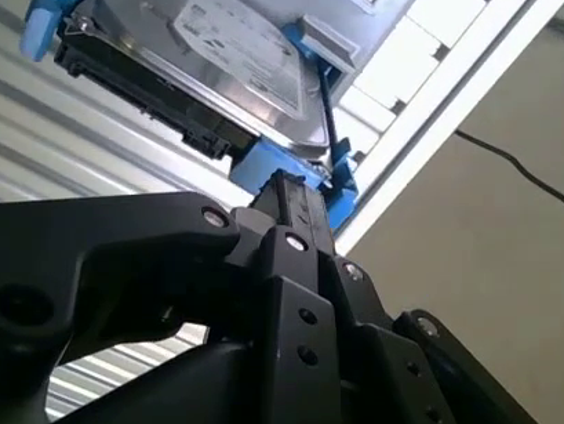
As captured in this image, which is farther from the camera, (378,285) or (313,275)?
(378,285)

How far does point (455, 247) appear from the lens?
139.5 centimetres

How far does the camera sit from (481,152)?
1262 millimetres

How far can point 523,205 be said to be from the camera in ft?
4.369

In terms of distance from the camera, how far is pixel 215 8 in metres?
0.247

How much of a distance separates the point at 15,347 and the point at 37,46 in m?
0.120

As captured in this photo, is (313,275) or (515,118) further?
(515,118)

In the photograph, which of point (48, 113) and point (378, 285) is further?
point (378, 285)

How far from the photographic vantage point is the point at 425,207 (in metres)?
1.334

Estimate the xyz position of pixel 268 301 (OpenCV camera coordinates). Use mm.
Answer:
(-2, 15, 91)

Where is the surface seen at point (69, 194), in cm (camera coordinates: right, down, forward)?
(-14.4, -1.2, 36.6)

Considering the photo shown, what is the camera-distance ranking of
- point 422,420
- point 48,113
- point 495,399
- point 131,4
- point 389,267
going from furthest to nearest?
point 389,267
point 48,113
point 131,4
point 495,399
point 422,420

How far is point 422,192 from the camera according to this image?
1.312 m

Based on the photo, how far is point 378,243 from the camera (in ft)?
4.549

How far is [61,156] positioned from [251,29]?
167 mm

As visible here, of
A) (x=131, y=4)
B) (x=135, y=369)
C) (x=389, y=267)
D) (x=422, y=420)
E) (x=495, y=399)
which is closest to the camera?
(x=422, y=420)

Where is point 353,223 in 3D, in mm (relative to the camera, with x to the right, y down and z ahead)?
(50, 8, 382)

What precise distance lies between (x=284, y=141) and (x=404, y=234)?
1227mm

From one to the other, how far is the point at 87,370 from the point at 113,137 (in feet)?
0.716

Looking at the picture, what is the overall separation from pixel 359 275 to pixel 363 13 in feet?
0.726

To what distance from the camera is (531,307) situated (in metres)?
1.503

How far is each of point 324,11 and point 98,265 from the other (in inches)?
10.00

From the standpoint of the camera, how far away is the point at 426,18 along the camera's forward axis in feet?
1.034
